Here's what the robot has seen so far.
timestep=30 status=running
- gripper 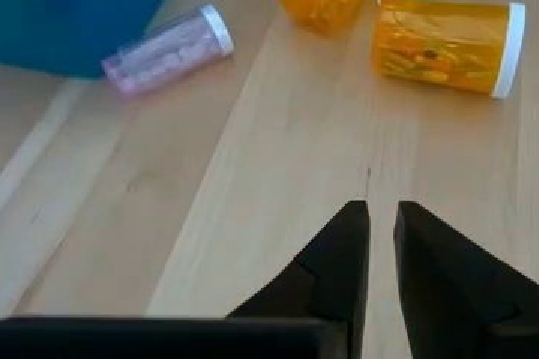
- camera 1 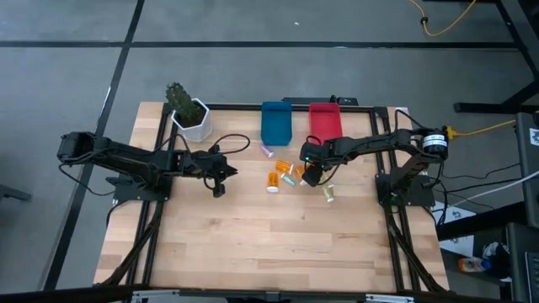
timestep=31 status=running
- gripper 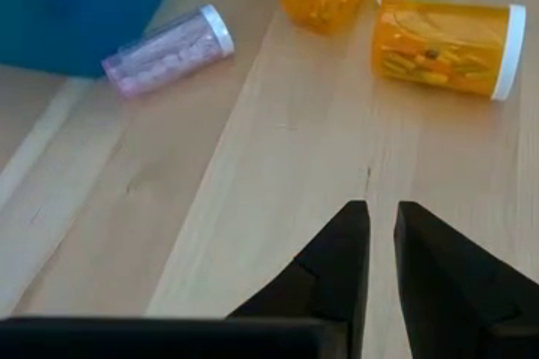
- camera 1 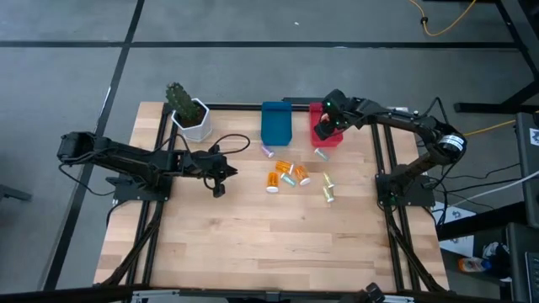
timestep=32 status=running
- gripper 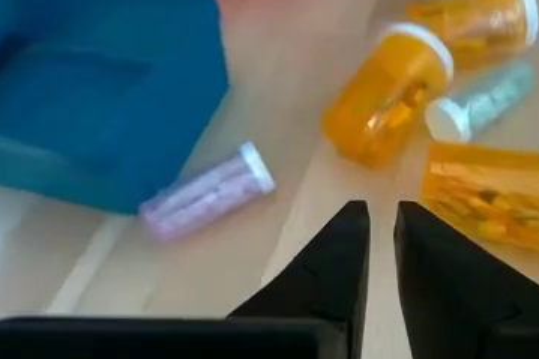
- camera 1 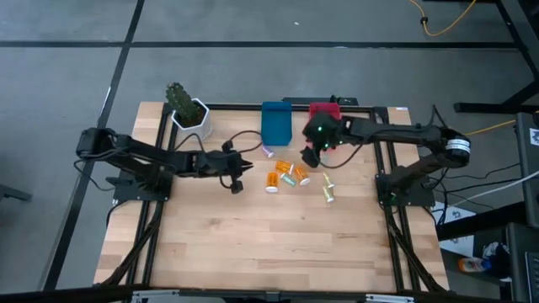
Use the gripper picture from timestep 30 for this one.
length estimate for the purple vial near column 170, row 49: 63 millimeters
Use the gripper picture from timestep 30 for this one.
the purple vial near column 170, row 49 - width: 25 millimeters
